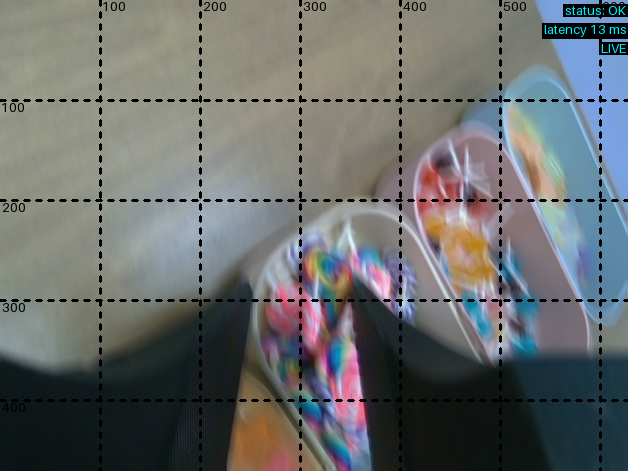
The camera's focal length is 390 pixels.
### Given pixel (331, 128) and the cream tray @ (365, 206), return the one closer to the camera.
The cream tray @ (365, 206).

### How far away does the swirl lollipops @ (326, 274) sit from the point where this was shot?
About 191 millimeters.

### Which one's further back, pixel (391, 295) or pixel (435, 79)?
Pixel (435, 79).

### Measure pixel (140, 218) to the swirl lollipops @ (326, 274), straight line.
About 90 millimeters.

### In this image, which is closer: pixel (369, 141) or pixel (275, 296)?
Pixel (275, 296).

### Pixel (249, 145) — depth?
About 203 millimeters.

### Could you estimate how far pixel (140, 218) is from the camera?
About 172 millimeters.

